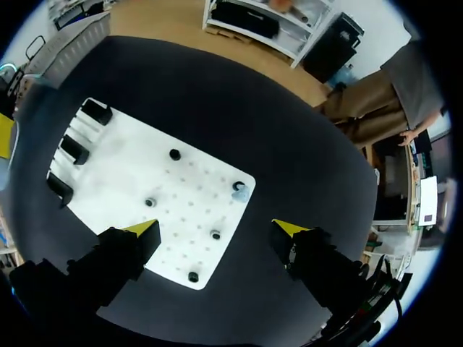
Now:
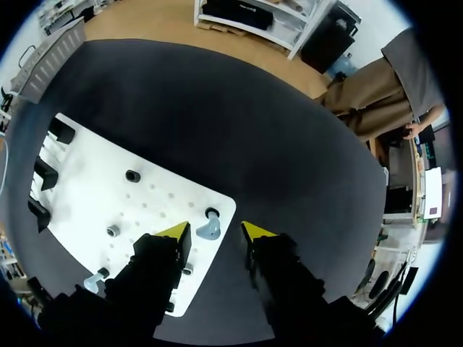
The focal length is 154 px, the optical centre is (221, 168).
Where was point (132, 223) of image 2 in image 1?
[170, 195]
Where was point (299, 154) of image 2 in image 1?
[302, 149]
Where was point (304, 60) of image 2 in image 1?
[307, 69]
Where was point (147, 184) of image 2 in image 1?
[186, 162]
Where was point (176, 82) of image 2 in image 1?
[208, 84]
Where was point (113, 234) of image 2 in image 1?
[151, 205]
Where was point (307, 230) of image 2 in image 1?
[309, 209]
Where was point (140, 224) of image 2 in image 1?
[177, 196]
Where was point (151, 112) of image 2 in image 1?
[188, 106]
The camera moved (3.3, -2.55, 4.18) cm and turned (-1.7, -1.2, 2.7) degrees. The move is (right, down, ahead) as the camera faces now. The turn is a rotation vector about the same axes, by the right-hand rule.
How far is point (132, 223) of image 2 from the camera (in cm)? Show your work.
In image 1: (170, 195)
Lens distortion: too large to triangulate
Depth by eye: about 12.4 cm
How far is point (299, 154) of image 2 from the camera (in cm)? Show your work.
In image 1: (302, 149)
Lens distortion: too large to triangulate
Depth by eye: about 17.0 cm
